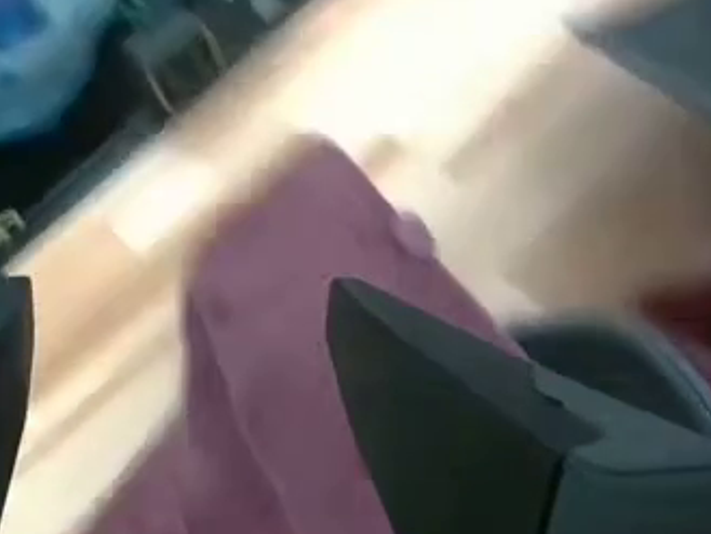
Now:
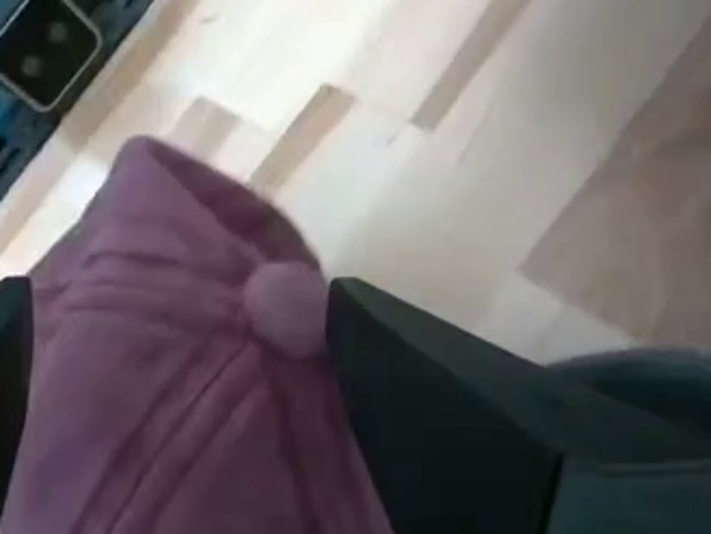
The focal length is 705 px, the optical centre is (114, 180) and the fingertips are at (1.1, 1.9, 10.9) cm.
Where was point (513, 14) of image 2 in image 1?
[523, 119]
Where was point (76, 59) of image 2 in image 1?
[200, 82]
